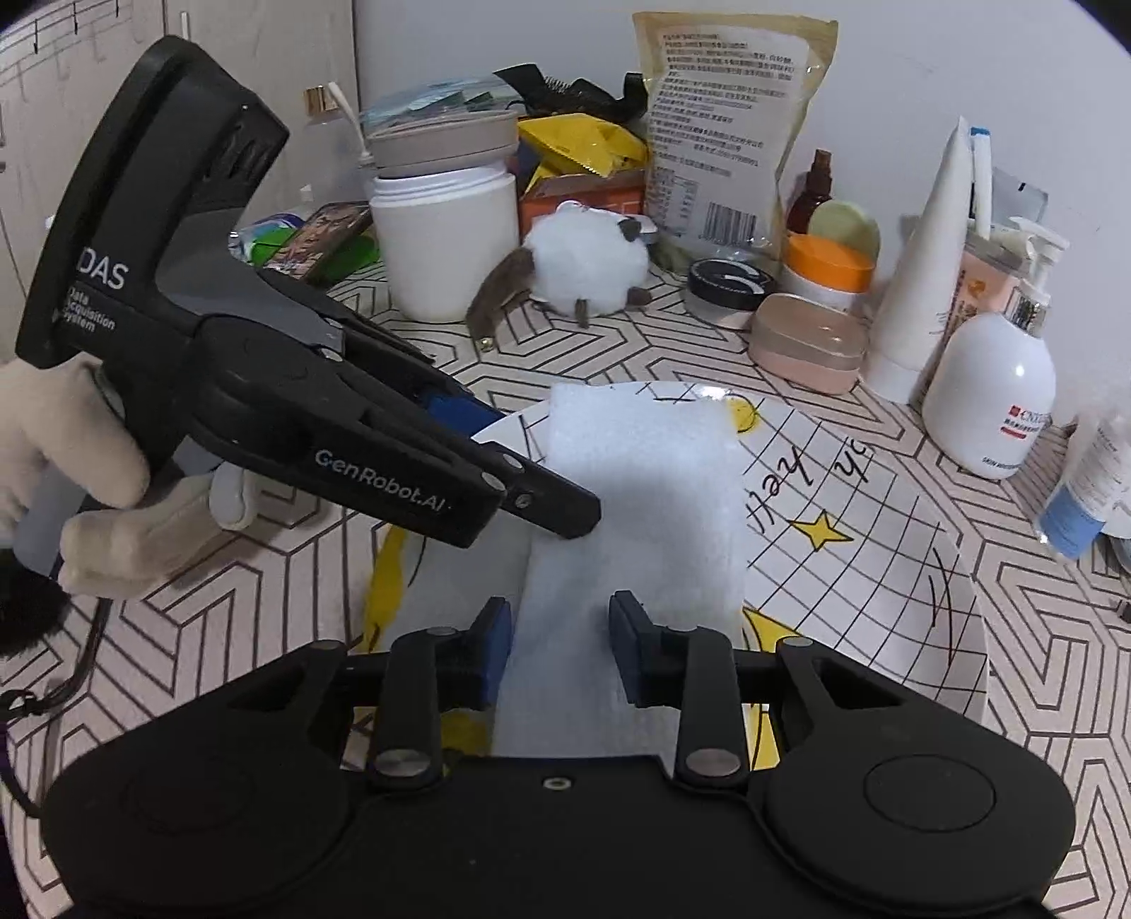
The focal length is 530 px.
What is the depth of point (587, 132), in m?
0.35
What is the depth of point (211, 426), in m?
0.09
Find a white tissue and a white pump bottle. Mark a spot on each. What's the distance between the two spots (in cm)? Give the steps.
White tissue: at (661, 467), depth: about 18.6 cm
White pump bottle: at (987, 404), depth: about 20.4 cm
Offset in the image plane: about 19.3 cm
Depth offset = 20.4 - 18.6 = 1.8 cm
Distance = sqrt(offset in the image plane^2 + depth offset^2) = sqrt(19.3^2 + 1.8^2) = 19.4 cm
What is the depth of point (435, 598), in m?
0.15
